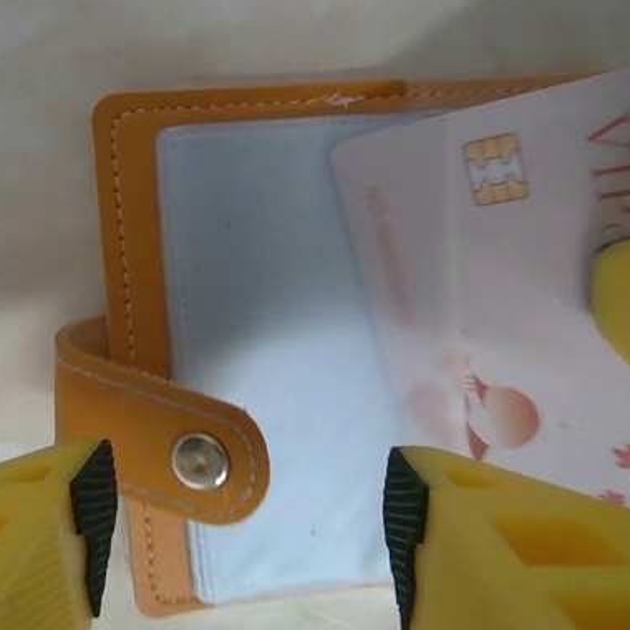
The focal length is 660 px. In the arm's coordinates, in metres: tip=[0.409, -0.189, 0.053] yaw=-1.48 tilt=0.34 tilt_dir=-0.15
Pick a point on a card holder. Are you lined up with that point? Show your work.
Card holder: at (141, 128)
Spot straight below the gripper: (246, 445)
Gap right in the picture ≈ -0.016 m
Gap up in the picture ≈ 0.051 m
Picture right, in the arm's axes = (cos(yaw), sin(yaw)) = (cos(-1.48), sin(-1.48)) = (0.091, -0.996)
Picture up, in the arm's axes = (-sin(yaw), cos(yaw)) = (0.996, 0.091)
Move = gap right · picture right + gap up · picture up = -0.016 · (0.091, -0.996) + 0.051 · (0.996, 0.091) = (0.049, 0.021) m
Goal = tip + move = (0.409, -0.189) + (0.049, 0.021) = (0.458, -0.168) m
Length of the move = √(0.049² + 0.021²) = 0.053 m
Lined up (within 0.02 m)? 0.053 ≥ 0.02, so no
